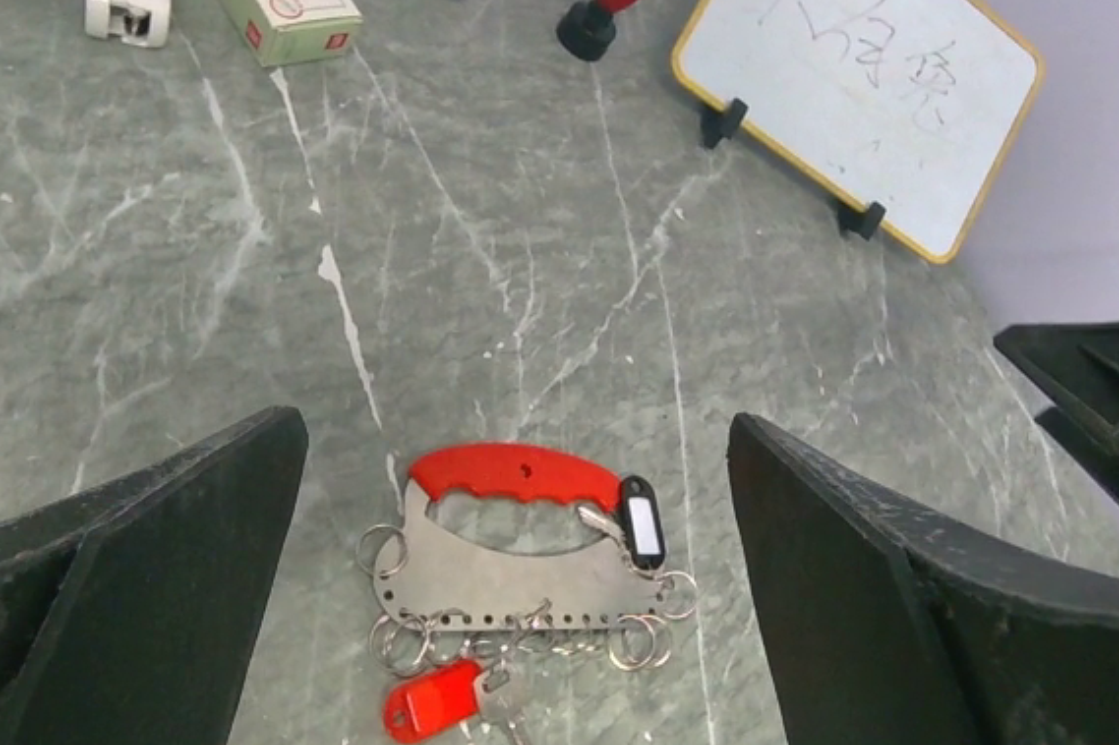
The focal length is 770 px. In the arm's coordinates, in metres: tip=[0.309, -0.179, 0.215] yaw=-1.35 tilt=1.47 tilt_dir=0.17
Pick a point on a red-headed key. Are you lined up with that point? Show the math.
Red-headed key: pixel (425, 704)
Spot straight below the gripper: (295, 636)
Gap right in the image ≈ 0.053 m
Gap up in the image ≈ -0.021 m
Image right, in the arm's axes = (cos(yaw), sin(yaw)) = (cos(-1.35), sin(-1.35)) = (0.219, -0.976)
Image up, in the arm's axes = (-sin(yaw), cos(yaw)) = (0.976, 0.219)
Move = gap right * image right + gap up * image up = 0.053 * (0.219, -0.976) + (-0.021) * (0.976, 0.219) = (-0.009, -0.056) m
Goal = tip + move = (0.309, -0.179) + (-0.009, -0.056) = (0.300, -0.235) m
Length of the move = sqrt((-0.009)^2 + (-0.056)^2) = 0.057 m
Lined up (within 0.02 m)? 0.057 >= 0.02, so no
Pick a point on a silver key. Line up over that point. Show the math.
Silver key: pixel (500, 688)
Spot straight below the gripper: (295, 636)
Gap right in the image ≈ 0.089 m
Gap up in the image ≈ -0.012 m
Image right, in the arm's axes = (cos(yaw), sin(yaw)) = (cos(-1.35), sin(-1.35)) = (0.219, -0.976)
Image up, in the arm's axes = (-sin(yaw), cos(yaw)) = (0.976, 0.219)
Move = gap right * image right + gap up * image up = 0.089 * (0.219, -0.976) + (-0.012) * (0.976, 0.219) = (0.008, -0.089) m
Goal = tip + move = (0.309, -0.179) + (0.008, -0.089) = (0.317, -0.268) m
Length of the move = sqrt(0.008^2 + (-0.089)^2) = 0.089 m
Lined up before the move (within 0.02 m)? 0.089 >= 0.02, so no
